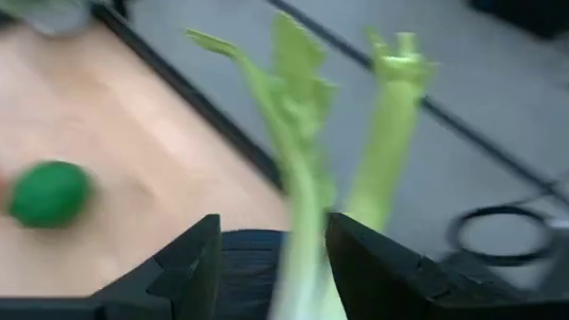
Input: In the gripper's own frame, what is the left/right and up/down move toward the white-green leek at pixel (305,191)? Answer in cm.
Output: Right 2.9 centimetres; down 3.1 centimetres.
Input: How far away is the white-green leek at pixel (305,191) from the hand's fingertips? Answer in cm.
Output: 10.4 centimetres.
